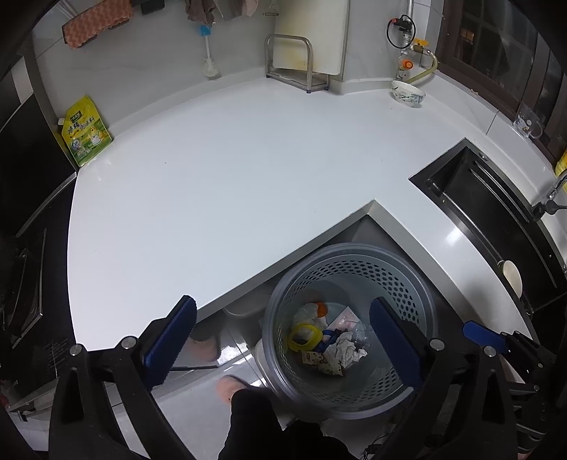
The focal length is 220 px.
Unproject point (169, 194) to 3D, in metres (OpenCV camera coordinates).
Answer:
(-0.176, -0.065, 0.296)

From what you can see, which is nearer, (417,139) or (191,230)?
(191,230)

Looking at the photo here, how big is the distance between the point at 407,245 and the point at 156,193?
1.277 ft

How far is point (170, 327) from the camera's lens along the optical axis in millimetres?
80

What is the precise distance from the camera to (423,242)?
0.25 metres

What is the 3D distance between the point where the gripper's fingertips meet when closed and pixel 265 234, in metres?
0.14

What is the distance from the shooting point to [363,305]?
46.2 cm

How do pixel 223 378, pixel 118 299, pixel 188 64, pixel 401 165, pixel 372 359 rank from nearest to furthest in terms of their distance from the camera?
pixel 118 299 < pixel 401 165 < pixel 372 359 < pixel 188 64 < pixel 223 378

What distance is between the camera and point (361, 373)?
0.38m

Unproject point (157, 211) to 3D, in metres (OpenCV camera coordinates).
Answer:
(-0.187, -0.039, 0.280)

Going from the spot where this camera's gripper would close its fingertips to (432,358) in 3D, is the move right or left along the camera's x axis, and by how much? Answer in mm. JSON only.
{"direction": "right", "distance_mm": 56}

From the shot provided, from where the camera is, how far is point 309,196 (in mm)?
289

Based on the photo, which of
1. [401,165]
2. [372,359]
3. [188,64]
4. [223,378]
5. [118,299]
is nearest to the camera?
[118,299]

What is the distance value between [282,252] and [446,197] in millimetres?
639

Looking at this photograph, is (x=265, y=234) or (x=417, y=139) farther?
(x=417, y=139)

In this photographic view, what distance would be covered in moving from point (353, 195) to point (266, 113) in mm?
289

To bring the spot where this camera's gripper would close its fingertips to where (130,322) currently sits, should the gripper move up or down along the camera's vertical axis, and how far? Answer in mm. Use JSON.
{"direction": "down", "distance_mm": 66}

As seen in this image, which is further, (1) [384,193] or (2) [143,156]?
(2) [143,156]

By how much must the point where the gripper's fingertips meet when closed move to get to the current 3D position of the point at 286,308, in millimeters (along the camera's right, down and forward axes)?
(4, 76, 192)

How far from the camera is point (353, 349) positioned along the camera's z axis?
389 mm

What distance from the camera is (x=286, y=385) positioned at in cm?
22.6

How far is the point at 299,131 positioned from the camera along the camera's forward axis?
381 mm

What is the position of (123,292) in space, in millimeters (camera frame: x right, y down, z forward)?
(-202, 70, 213)

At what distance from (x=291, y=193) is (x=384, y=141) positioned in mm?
251

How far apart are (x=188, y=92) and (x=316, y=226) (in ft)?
1.88

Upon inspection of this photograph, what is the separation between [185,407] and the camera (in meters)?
0.70

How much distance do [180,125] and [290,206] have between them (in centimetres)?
36.1
